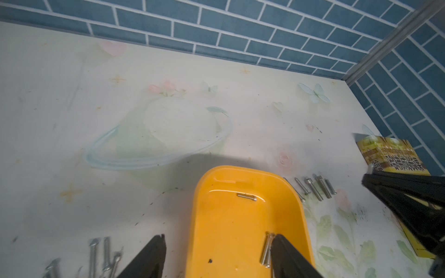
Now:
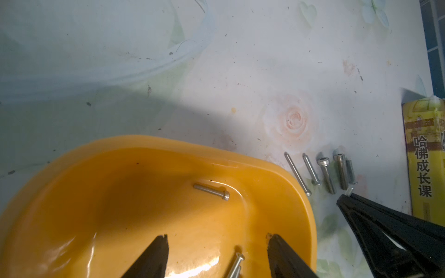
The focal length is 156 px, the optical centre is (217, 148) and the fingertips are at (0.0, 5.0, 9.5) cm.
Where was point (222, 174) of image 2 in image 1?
[251, 187]
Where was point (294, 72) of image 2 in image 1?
[278, 135]
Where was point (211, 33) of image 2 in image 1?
[233, 125]
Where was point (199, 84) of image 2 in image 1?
[231, 148]
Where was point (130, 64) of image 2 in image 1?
[201, 143]
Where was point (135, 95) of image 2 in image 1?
[205, 156]
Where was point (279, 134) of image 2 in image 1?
[277, 168]
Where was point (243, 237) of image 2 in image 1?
[269, 226]
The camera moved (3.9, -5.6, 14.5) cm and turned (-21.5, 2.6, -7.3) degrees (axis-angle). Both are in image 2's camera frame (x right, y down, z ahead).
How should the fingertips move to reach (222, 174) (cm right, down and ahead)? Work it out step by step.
Same point in image 1: (251, 187)
Lens distortion: small, but non-square pixels can throw off triangulation
Depth by eye ~ 14.7 cm
Right of the camera ~ 0.5 cm
Down from the camera ~ 2.3 cm
From the fingertips = (right, down, depth) - fingertips = (0.5, 2.3, 14.7) - (0.0, 5.0, 9.5) = (0.5, -2.7, 5.2) cm
Between the fingers? no
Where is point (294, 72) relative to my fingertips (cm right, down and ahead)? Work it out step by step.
Same point in image 1: (278, 135)
Lens distortion: small, but non-square pixels can throw off triangulation
Depth by eye ~ 20.5 cm
Right of the camera ~ 10.2 cm
Down from the camera ~ -9.4 cm
From the fingertips = (right, down, depth) - fingertips = (10.2, -9.4, 20.5) - (0.0, 5.0, 9.5) = (10.2, -14.4, 11.0) cm
Between the fingers? no
